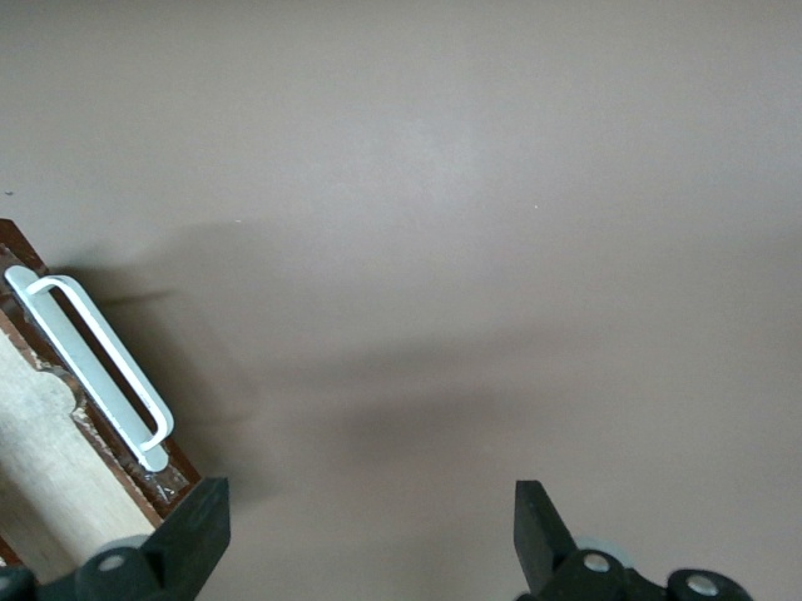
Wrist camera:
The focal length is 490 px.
Only counting the approach direction, the long white bar handle at (31,288) is forward of the fingertip plane by 233 millimeters.
In the tool frame, the up-or-down offset from the tool line to the long white bar handle at (31,288) is 30 millimeters up.
The side-to-side move that centers the gripper on the long white bar handle at (31,288) is 285 millimeters left.
